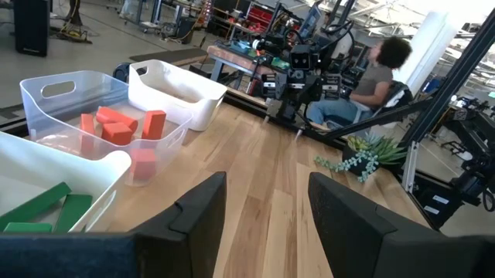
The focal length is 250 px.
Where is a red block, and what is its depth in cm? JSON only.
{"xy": [155, 116], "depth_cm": 40.3}
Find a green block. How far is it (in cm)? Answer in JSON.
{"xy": [26, 211], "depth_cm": 22.9}
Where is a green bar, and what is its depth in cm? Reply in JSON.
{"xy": [14, 227], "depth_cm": 20.5}
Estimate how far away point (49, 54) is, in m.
2.733
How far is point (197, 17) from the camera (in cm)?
412.5
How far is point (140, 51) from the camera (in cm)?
375.9
